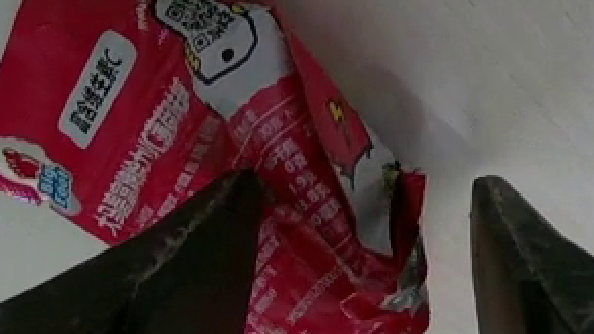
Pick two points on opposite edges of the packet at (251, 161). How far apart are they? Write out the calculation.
Real size ~ 8.7 cm
Endpoints: (16, 15), (426, 270)
Size in pixels = sqrt((426 - 16)**2 + (270 - 15)**2) = 483 px
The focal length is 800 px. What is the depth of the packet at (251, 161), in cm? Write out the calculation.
Distance = focal length * real size / size in pixels = 800 * 8.7 / 483 = 14.4 cm
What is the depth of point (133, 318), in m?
0.08
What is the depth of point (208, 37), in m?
0.14
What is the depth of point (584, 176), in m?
0.16
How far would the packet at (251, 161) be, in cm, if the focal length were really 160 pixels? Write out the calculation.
Distance = focal length * real size / size in pixels = 160 * 8.7 / 483 = 2.9 cm
